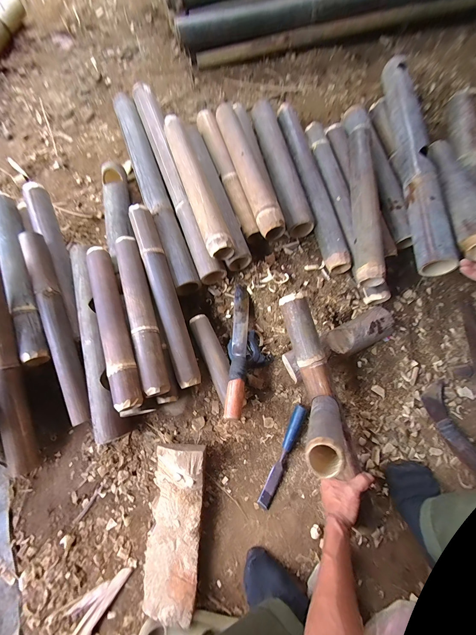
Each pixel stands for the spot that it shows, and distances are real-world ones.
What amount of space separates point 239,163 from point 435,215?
492 millimetres

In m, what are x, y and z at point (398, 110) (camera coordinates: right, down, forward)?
(0.447, -0.577, 0.692)

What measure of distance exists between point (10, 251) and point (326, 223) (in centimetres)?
79.1

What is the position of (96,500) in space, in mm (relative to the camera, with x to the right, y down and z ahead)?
(-317, 409, 555)

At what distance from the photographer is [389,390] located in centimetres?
59.2

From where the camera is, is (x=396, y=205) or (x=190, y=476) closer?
(x=190, y=476)

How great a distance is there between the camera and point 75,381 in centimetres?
56.5

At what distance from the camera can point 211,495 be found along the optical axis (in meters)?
0.549

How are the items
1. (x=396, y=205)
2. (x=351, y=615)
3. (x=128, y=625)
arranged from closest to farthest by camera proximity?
1. (x=351, y=615)
2. (x=128, y=625)
3. (x=396, y=205)

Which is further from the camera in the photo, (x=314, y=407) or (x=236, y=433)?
(x=236, y=433)

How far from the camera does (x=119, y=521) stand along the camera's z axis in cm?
54.5

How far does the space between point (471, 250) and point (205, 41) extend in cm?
104.7

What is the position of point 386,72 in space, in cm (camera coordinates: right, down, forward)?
(44.3, -73.0, 73.9)

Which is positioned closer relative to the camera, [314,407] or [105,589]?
[314,407]

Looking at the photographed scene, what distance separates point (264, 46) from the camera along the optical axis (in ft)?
2.905

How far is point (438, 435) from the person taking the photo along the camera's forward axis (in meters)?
0.560

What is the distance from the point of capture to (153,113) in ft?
2.523

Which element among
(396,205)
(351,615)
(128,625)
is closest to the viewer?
(351,615)

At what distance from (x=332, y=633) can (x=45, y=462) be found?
0.619 m

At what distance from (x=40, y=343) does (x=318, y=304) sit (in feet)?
2.213

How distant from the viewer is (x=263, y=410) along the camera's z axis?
1.945ft

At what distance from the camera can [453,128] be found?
2.580 ft

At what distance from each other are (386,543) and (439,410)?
0.303 metres
